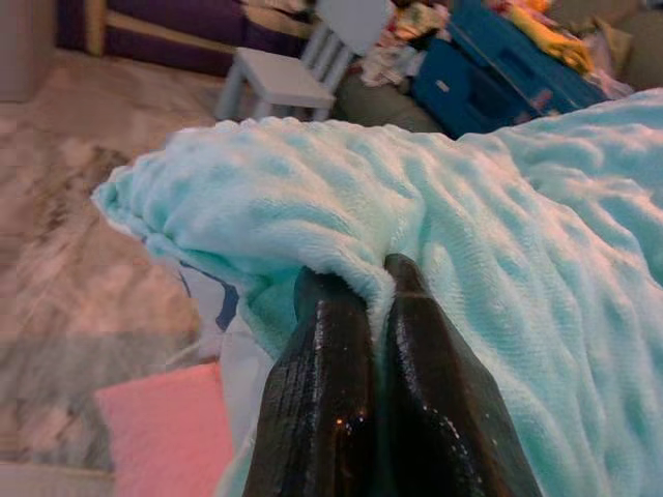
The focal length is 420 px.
**Question:** How far is the point at column 442, row 174 located from the point at column 559, row 294, in inches? A rough figure will do. Don't use digits.
**Answer:** two inches

**Question:** Estimate the camera's range to the point at column 579, row 213. Answer in inches. A rough figure will do. Don't use digits.
**Answer:** six inches

**Question:** Tell me how far into the scene the point at column 599, row 153 sits, measured from the camera. Answer in inches. A rough figure will do. Don't use digits.
**Answer:** seven inches

**Question:** how far apart the point at column 599, row 153 and the point at column 472, row 386
Answer in inches. A rough figure will do. Don't use digits.
**Answer:** six inches

**Question:** Say the depth of the point at column 559, row 294. Answer in inches. A rough figure will do. Don't use digits.
**Answer:** five inches

**Question:** Which of these is closer to the viewer: the point at column 472, row 386 or the point at column 442, row 174?
**Answer:** the point at column 472, row 386

**Question:** Next, the distance between the point at column 64, row 252 and the point at column 41, row 272. Answer in inches. A rough figure will do. Don't use digits.
**Answer:** three inches

**Question:** what is distance of the point at column 41, row 272 to the camera
Answer in inches. A rough figure will do. Don't use digits.
**Answer:** thirty-six inches

